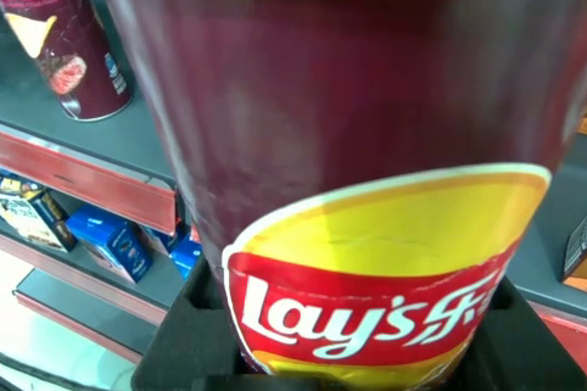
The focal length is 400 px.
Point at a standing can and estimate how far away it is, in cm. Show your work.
Location: (60, 43)
Edge pixels: (32, 58), (97, 16)
Size in pixels = √((97 - 32)² + (58 - 16)²) = 77 px
Physical size ≈ 6.1 cm
Distance = focal length · physical size / size in pixels = 400 · 6.1 / 77 = 31.7 cm
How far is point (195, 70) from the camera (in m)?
0.043
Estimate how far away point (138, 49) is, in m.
0.047
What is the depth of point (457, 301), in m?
0.061
